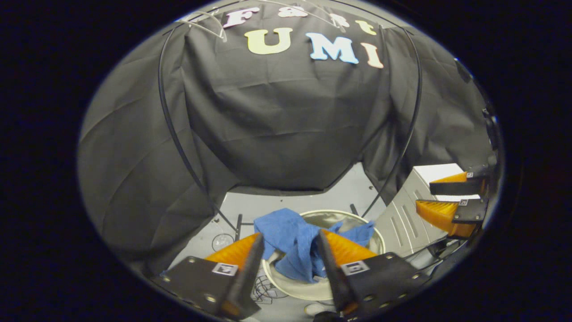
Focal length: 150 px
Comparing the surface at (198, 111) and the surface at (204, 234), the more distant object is the surface at (204, 234).
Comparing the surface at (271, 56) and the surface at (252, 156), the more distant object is the surface at (252, 156).
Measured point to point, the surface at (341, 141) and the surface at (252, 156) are 0.683 m apart.
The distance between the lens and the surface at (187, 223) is 0.877 m.
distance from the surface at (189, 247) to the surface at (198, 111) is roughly 1.340 m
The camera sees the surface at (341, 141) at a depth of 1.012 m.
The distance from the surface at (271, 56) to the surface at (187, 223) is 1.501 m.
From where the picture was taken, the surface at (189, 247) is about 0.866 m away.
